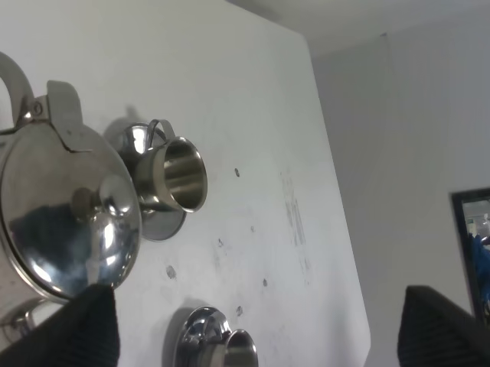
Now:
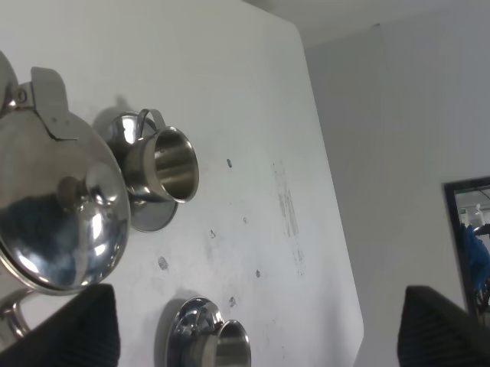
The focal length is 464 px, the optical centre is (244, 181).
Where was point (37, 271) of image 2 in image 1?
[51, 280]
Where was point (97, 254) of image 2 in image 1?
[109, 263]
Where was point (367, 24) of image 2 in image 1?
[373, 34]
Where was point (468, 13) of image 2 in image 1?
[475, 23]
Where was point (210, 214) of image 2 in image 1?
[217, 223]
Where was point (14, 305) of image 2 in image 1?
[27, 314]
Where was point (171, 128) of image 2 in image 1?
[181, 138]
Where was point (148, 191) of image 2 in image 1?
[157, 200]
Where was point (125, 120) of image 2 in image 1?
[135, 130]
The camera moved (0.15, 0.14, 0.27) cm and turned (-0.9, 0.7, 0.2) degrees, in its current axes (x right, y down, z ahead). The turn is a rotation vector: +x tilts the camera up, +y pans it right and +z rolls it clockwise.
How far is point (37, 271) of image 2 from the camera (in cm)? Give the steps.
Same point in image 1: (51, 280)
Lens distortion: small
Without the rotation = (51, 280) rotated by (0.9, -0.7, -0.2) degrees = (45, 274)
Disparity in x = 45 - 37 = 8 px, too small to triangulate
Estimated depth ~ 16.2 cm
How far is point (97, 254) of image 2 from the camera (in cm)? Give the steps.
Same point in image 1: (109, 263)
Lens distortion: small
Without the rotation = (109, 263) rotated by (0.9, -0.7, -0.2) degrees = (103, 256)
Disparity in x = 103 - 97 = 6 px, too small to triangulate
Estimated depth ~ 18.0 cm
